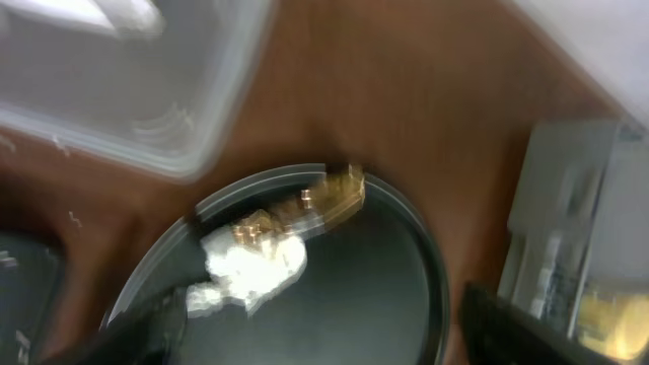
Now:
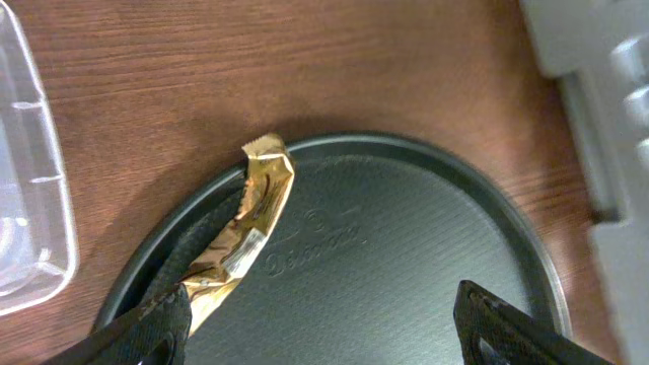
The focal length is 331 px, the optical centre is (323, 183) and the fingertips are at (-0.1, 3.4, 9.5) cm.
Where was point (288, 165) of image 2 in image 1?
[361, 191]
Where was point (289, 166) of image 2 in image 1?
[361, 192]
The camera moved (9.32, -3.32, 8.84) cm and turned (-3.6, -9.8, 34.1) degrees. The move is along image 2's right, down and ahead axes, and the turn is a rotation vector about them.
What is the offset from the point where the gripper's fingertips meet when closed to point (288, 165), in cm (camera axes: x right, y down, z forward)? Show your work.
Match in image 1: (361, 191)
Lens distortion: small
Corrected for the turn = (361, 191) rotated by (3.6, 9.8, -34.1) degrees = (409, 131)
Shift in x = 409 - 288 = 121 px
Pixels from centre = 409 - 323 = 86 px
Depth = (focal length × move right - pixels from centre × move ahead) / shift = (331 × 9.32 - 86 × 8.84) / 121 = (3084.92 - 760.24) / 121 = 2324.68 / 121 = 19.2 cm
Right of the camera = (x - centre x) × depth / focal length = (288 - 323) × 19.2 / 331 = -2.0 cm
Down from the camera = (y - centre y) × depth / focal length = (165 - 183) × 19.2 / 331 = -1.0 cm
From the fingertips = (right, down, depth) - fingertips = (-2.0, -1.0, 19.2) - (-0.1, 3.4, 9.5) = (-1.9, -4.4, 9.7) cm
Is that point where the fingertips would close? no
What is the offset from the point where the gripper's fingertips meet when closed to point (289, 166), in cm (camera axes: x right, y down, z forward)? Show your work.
Match in image 1: (361, 192)
Lens distortion: small
Corrected for the turn = (361, 192) rotated by (3.6, 9.8, -34.1) degrees = (409, 132)
Shift in x = 409 - 289 = 120 px
Pixels from centre = 409 - 323 = 86 px
Depth = (focal length × move right - pixels from centre × move ahead) / shift = (331 × 9.32 - 86 × 8.84) / 120 = (3084.92 - 760.24) / 120 = 2324.68 / 120 = 19.4 cm
Right of the camera = (x - centre x) × depth / focal length = (289 - 323) × 19.4 / 331 = -2.0 cm
Down from the camera = (y - centre y) × depth / focal length = (166 - 183) × 19.4 / 331 = -1.0 cm
From the fingertips = (right, down, depth) - fingertips = (-2.0, -1.0, 19.4) - (-0.1, 3.4, 9.5) = (-1.9, -4.4, 9.9) cm
Is that point where the fingertips would close? no
